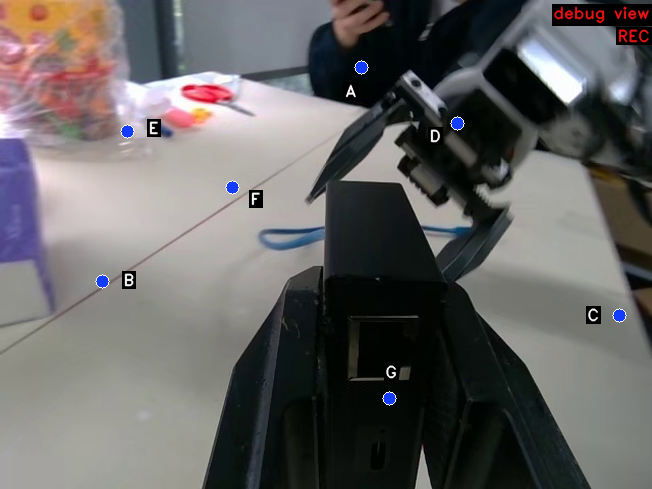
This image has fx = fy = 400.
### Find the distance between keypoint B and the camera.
Around 28.9 centimetres

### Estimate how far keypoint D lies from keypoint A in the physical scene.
Around 73.3 centimetres

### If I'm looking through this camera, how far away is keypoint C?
Around 32.3 centimetres

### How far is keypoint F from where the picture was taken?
Around 43.1 centimetres

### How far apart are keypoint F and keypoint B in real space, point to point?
Around 17.9 centimetres

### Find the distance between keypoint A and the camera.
Around 85.5 centimetres

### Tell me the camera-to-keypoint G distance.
Around 7.4 centimetres

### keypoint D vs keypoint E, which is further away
Keypoint E

